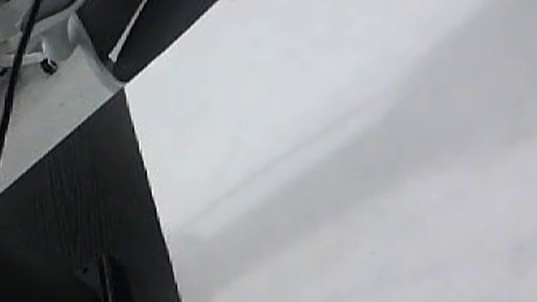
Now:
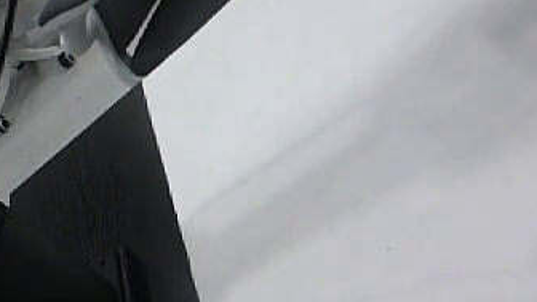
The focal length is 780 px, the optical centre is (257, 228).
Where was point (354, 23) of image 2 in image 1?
[335, 29]
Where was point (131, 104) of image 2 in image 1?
[114, 110]
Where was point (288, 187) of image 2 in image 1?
[271, 193]
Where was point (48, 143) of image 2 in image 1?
[31, 149]
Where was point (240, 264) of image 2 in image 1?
[223, 270]
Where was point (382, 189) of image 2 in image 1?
[364, 194]
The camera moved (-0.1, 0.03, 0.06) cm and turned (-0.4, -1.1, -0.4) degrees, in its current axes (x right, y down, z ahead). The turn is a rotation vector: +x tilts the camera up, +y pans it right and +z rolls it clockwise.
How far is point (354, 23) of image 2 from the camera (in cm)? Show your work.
In image 1: (335, 29)
Lens distortion: small
With the camera's turn undone = (335, 29) rotated by (0.4, 1.1, 0.4) degrees = (352, 23)
Shift in x = 352 - 354 = -2 px, too small to triangulate
Depth by eye ~ 46.6 cm
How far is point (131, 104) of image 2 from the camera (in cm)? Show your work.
In image 1: (114, 110)
Lens distortion: small
With the camera's turn undone = (114, 110) rotated by (0.4, 1.1, 0.4) degrees = (130, 104)
Shift in x = 130 - 131 = -1 px, too small to triangulate
Depth by eye ~ 60.4 cm
